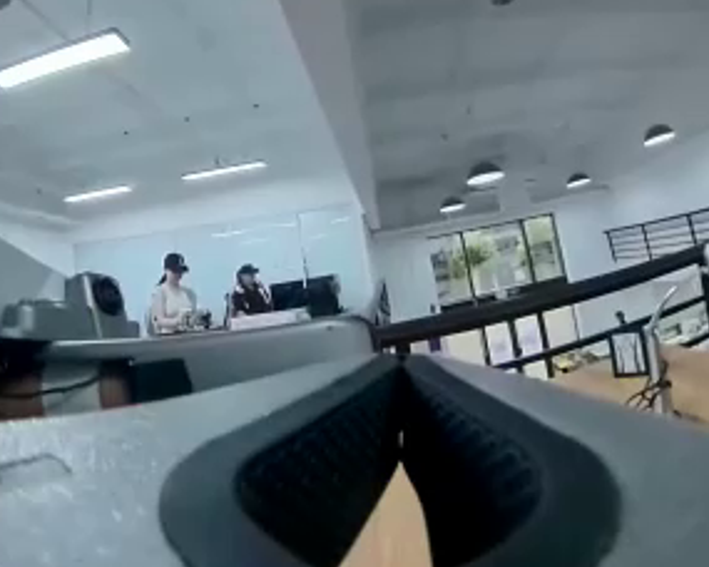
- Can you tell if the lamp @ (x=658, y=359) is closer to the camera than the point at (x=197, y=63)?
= yes
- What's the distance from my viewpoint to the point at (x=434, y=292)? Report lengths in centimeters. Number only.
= 692.8
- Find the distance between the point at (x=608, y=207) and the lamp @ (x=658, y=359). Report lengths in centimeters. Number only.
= 765.6
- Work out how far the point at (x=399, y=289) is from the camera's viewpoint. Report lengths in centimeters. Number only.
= 699.9
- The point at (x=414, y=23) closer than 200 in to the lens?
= yes
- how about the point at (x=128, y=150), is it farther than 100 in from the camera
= yes
